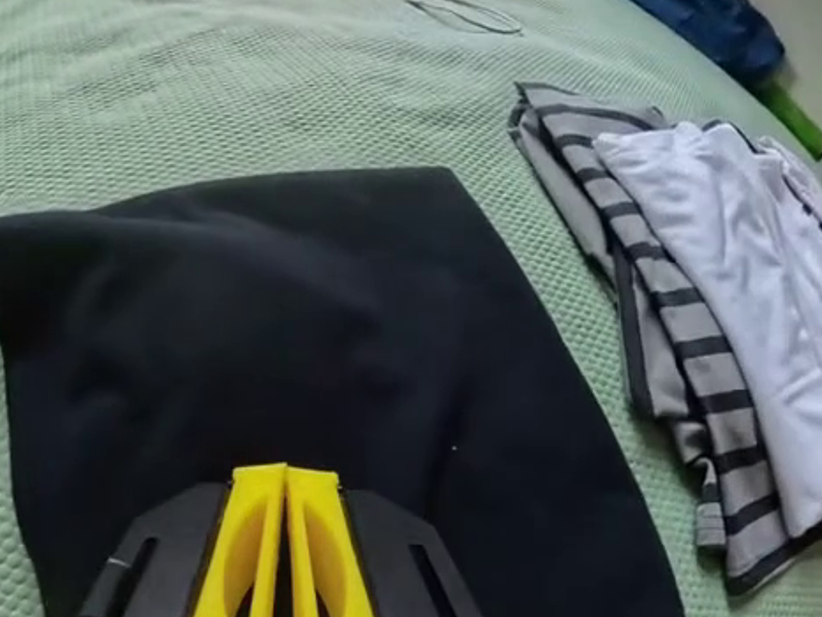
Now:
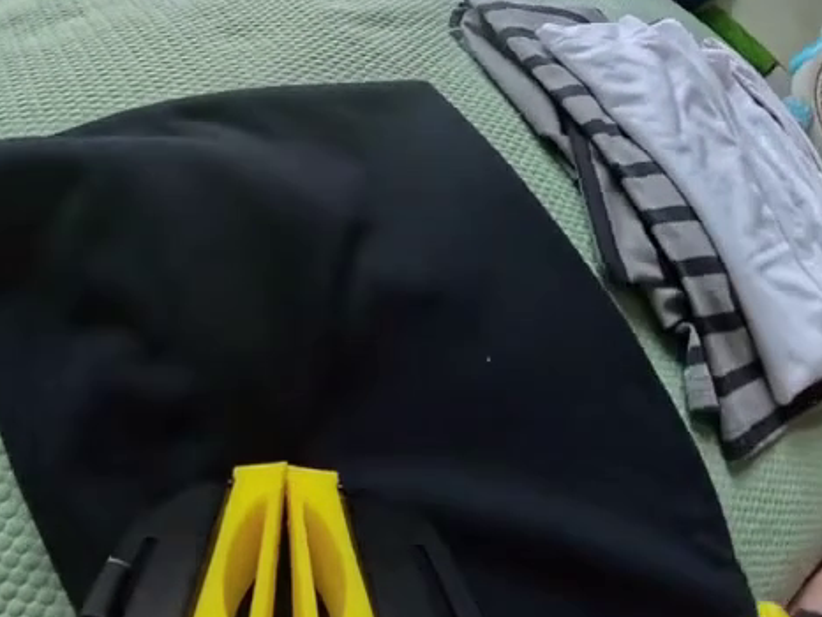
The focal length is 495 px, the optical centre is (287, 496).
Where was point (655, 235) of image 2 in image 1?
[685, 368]
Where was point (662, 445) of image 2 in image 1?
[662, 583]
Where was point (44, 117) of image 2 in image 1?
[110, 207]
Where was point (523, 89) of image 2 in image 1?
[573, 202]
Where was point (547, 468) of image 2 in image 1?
[546, 605]
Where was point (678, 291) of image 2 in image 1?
[701, 427]
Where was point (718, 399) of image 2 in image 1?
[727, 536]
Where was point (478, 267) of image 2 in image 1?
[507, 402]
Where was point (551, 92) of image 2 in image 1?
[601, 209]
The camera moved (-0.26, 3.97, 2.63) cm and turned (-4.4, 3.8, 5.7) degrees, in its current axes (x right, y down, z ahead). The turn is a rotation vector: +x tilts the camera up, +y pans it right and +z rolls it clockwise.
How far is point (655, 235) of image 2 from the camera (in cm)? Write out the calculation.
Match in image 1: (685, 368)
Lens distortion: too large to triangulate
Depth by eye ≈ 23.9 cm
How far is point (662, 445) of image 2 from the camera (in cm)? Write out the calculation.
Match in image 1: (662, 583)
Lens distortion: too large to triangulate
Depth by eye ≈ 23.0 cm
